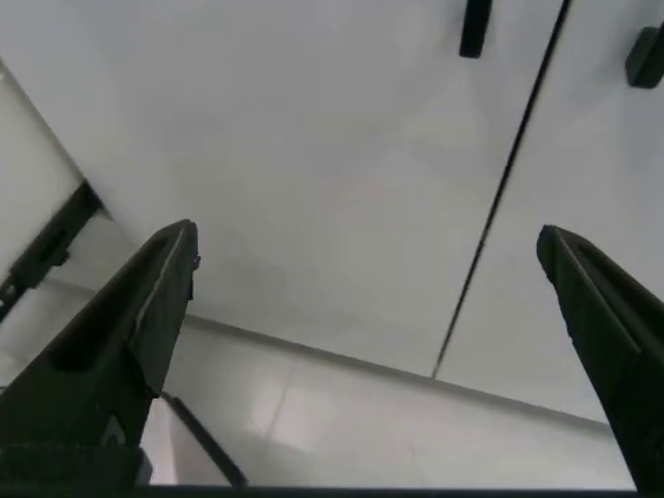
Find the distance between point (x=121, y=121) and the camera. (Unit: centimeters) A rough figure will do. 38 cm
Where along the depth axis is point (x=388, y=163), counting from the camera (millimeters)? 337 mm
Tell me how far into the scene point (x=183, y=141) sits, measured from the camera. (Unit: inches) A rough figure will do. 15 in
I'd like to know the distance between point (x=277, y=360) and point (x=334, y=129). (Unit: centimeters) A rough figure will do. 50 cm
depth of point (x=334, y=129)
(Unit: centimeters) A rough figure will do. 33 cm
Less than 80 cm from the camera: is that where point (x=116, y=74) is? Yes
